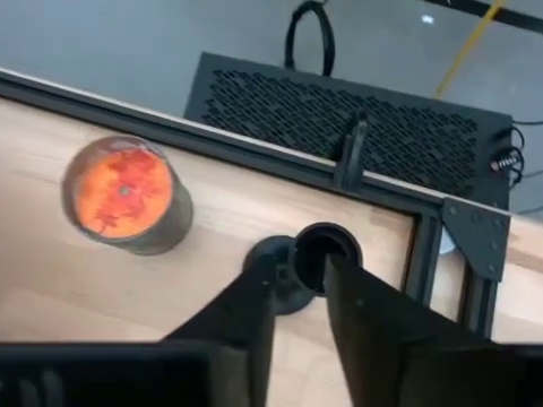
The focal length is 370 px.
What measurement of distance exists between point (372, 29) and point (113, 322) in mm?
1453

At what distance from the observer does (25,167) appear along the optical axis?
0.328 metres

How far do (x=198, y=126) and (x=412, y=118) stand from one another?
0.486 m

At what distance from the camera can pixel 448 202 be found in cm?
32.6

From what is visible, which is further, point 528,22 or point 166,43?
point 528,22

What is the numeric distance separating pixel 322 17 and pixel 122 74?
0.715 m

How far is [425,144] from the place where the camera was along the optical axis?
0.670 meters

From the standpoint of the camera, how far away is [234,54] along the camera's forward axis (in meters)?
1.333

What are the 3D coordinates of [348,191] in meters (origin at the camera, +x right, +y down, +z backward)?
(0.068, -0.010, -0.321)

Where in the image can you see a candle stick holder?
(295, 275)

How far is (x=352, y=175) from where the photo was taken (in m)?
0.317

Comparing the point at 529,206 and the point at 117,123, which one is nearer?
the point at 117,123

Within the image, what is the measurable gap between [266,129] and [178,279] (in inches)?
15.76

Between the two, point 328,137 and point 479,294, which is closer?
point 479,294

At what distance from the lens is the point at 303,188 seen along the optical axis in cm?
34.2

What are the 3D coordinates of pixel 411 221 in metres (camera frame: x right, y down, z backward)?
(0.130, 0.016, -0.342)

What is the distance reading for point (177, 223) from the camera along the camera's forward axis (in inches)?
11.08

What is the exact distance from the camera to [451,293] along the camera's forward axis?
327mm

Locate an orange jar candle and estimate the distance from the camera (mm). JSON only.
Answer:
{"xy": [126, 198], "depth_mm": 255}
